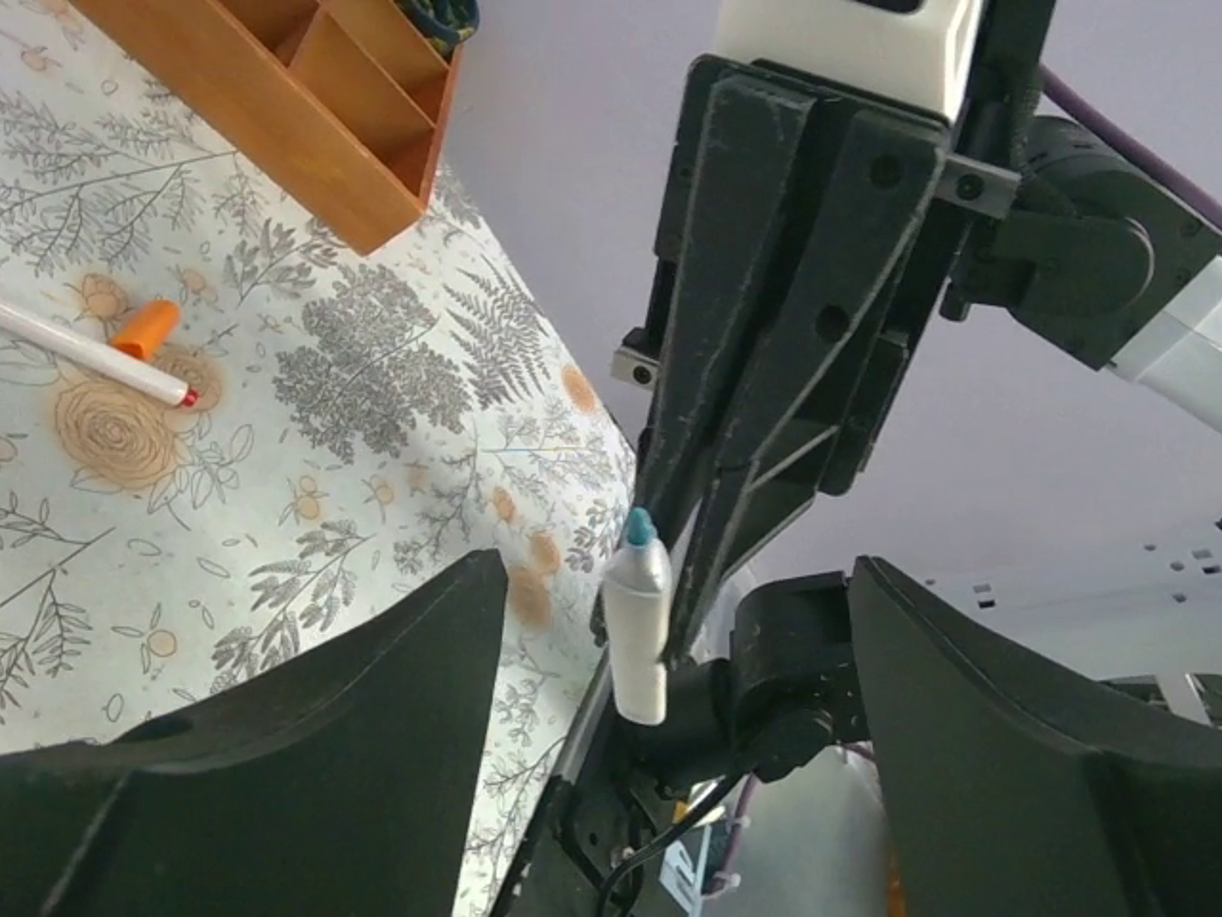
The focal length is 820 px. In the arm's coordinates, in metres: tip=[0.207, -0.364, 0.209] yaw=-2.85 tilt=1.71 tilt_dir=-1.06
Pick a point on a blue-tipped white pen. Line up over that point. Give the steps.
Blue-tipped white pen: at (636, 587)
Where the gripper would land: (27, 874)
Offset right in the image ~ 0.006 m
Offset up in the image ~ 0.009 m
Image right, in the arm's axes = (cos(yaw), sin(yaw)) = (cos(-2.85), sin(-2.85)) = (-0.958, -0.287)
Image up, in the arm's axes = (-sin(yaw), cos(yaw)) = (0.287, -0.958)
Move = offset right * image right + offset up * image up = 0.006 * (-0.958, -0.287) + 0.009 * (0.287, -0.958) = (-0.003, -0.010) m
New position = tip + move = (0.207, -0.364) + (-0.003, -0.010) = (0.204, -0.374) m
Distance to move = sqrt((-0.003)**2 + (-0.010)**2) = 0.010 m
Lined up already (within 0.02 m)? 0.010 < 0.02, so yes
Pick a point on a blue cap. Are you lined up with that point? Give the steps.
Blue cap: at (640, 530)
Where the gripper would land: (27, 874)
Offset right in the image ~ 0.000 m
Offset up in the image ~ 0.019 m
Image right, in the arm's axes = (cos(yaw), sin(yaw)) = (cos(-2.85), sin(-2.85)) = (-0.958, -0.287)
Image up, in the arm's axes = (-sin(yaw), cos(yaw)) = (0.287, -0.958)
Move = offset right * image right + offset up * image up = 0.000 * (-0.958, -0.287) + 0.019 * (0.287, -0.958) = (0.005, -0.018) m
New position = tip + move = (0.207, -0.364) + (0.005, -0.018) = (0.212, -0.382) m
Distance to move = sqrt(0.005**2 + (-0.018)**2) = 0.019 m
Lined up (within 0.02 m)? 0.019 < 0.02, so yes
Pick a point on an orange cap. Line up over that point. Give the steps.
Orange cap: at (151, 323)
Where the gripper would land: (27, 874)
Offset right in the image ~ -0.081 m, after correcting for the viewing angle (in raw pixels, the point is right of the landing spot)
Offset up in the image ~ 0.168 m
Image right, in the arm's axes = (cos(yaw), sin(yaw)) = (cos(-2.85), sin(-2.85)) = (-0.958, -0.287)
Image up, in the arm's axes = (-sin(yaw), cos(yaw)) = (0.287, -0.958)
Move = offset right * image right + offset up * image up = -0.081 * (-0.958, -0.287) + 0.168 * (0.287, -0.958) = (0.126, -0.138) m
New position = tip + move = (0.207, -0.364) + (0.126, -0.138) = (0.333, -0.502) m
Distance to move = sqrt(0.126**2 + (-0.138)**2) = 0.187 m
Lined up already (within 0.02 m)? 0.187 >= 0.02, so no
